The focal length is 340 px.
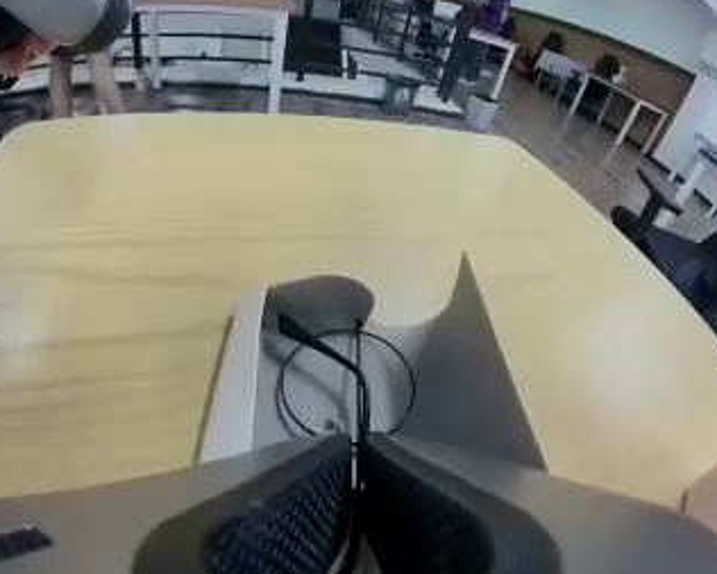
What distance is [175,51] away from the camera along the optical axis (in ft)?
8.230

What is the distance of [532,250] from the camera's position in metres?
0.263

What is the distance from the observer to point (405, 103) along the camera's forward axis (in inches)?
103.10

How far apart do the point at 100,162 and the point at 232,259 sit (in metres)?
0.172

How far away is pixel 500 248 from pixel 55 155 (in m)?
0.387

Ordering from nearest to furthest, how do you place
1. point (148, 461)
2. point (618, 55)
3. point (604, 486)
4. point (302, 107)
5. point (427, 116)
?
point (148, 461) → point (604, 486) → point (302, 107) → point (427, 116) → point (618, 55)

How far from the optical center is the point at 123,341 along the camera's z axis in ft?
0.469

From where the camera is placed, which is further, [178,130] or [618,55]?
[618,55]

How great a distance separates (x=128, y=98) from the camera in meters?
2.136

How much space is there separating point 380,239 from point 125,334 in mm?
161

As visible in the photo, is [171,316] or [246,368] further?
[171,316]

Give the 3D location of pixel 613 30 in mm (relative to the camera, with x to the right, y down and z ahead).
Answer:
(3889, -3830, 3737)

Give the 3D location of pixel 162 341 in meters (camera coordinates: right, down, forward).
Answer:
(-0.091, 0.026, 0.148)

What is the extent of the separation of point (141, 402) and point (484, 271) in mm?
213

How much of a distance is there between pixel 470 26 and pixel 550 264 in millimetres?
3361

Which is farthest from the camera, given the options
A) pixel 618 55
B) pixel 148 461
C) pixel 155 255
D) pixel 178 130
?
pixel 618 55

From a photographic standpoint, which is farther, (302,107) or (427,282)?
(302,107)

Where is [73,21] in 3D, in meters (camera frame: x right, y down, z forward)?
(-0.092, -0.084, 0.074)

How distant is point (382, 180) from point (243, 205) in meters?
0.124

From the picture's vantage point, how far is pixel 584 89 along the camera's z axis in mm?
4489

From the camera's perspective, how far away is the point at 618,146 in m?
4.012

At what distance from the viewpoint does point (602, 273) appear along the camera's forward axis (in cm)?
26.3

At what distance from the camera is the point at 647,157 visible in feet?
13.430
